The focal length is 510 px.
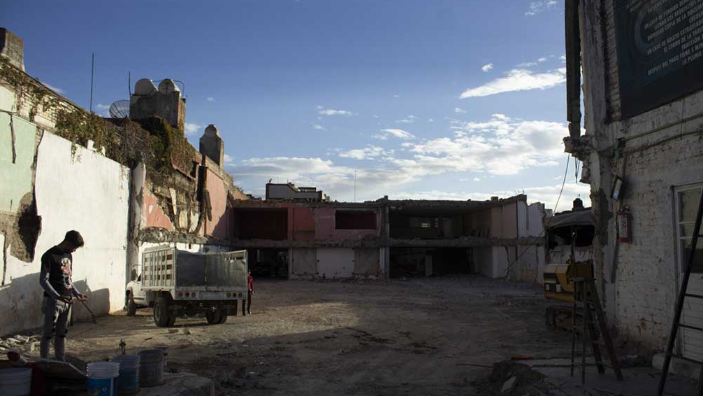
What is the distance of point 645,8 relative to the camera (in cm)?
897

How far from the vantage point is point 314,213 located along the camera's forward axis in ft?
122

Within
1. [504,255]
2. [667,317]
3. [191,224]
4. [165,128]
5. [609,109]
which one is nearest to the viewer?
[667,317]

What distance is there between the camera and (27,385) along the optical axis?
5.61 metres

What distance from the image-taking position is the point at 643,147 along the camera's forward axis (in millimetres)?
8940

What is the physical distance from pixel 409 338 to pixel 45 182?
9577 millimetres

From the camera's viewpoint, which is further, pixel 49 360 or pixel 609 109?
pixel 609 109

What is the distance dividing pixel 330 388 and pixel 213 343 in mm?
4302

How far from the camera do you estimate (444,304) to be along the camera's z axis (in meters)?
20.0

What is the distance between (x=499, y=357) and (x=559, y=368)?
2.44 meters

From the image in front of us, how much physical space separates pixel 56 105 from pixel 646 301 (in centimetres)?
1406

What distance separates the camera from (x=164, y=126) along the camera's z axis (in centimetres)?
2150

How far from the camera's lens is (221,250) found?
3192 cm

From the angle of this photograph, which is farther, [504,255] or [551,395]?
[504,255]

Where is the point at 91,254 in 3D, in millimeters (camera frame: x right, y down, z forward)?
(-7438, 1613, 14718)

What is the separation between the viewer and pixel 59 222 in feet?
42.5

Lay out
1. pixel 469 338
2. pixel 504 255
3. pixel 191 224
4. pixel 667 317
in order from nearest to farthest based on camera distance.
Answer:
pixel 667 317 < pixel 469 338 < pixel 191 224 < pixel 504 255

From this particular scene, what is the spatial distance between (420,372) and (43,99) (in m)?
11.1

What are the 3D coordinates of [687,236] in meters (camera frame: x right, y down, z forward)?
(5.12, 0.58, 7.79)

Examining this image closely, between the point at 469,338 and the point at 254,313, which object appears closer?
the point at 469,338

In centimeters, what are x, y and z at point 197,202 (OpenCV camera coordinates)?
(-825, 25, 2747)

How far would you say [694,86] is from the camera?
7.75 metres

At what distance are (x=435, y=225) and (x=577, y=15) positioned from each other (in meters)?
35.4
